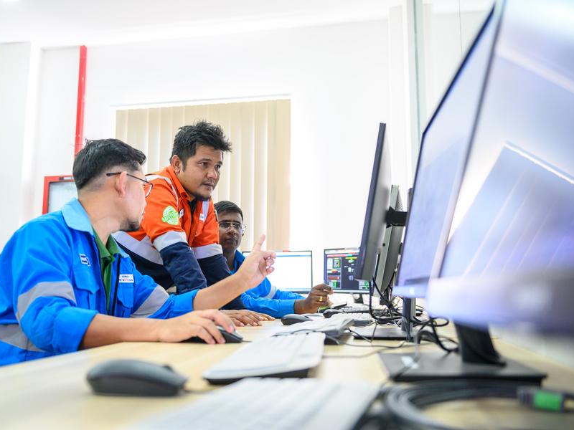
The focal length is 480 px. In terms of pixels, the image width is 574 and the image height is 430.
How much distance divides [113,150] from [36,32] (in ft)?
12.3

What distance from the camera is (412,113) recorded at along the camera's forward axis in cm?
341

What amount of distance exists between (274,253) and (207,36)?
3610 mm

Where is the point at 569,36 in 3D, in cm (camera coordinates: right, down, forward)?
(50, -32, 86)

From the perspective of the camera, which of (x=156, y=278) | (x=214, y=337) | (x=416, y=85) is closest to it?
(x=214, y=337)

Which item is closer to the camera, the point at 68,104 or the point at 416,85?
the point at 416,85

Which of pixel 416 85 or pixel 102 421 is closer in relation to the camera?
pixel 102 421

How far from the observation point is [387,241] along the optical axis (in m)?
1.45

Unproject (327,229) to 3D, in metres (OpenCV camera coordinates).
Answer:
(0.36, 0.13, 4.25)

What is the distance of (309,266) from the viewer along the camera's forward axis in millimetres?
3663

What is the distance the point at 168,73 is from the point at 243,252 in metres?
1.99

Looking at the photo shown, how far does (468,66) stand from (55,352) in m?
1.05

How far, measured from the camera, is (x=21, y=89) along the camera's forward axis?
15.0 feet

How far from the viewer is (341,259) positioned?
348 centimetres

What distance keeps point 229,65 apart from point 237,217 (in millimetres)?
2171

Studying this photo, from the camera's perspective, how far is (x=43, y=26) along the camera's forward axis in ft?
14.2

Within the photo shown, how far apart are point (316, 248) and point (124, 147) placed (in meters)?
2.86

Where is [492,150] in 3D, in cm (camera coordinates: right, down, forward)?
(33, -10, 77)

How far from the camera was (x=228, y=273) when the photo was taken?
7.30 feet

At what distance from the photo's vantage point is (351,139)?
428 cm

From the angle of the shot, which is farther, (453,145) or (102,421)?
(453,145)

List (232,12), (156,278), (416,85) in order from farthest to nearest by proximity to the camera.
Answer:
1. (232,12)
2. (416,85)
3. (156,278)

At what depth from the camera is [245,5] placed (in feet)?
13.4
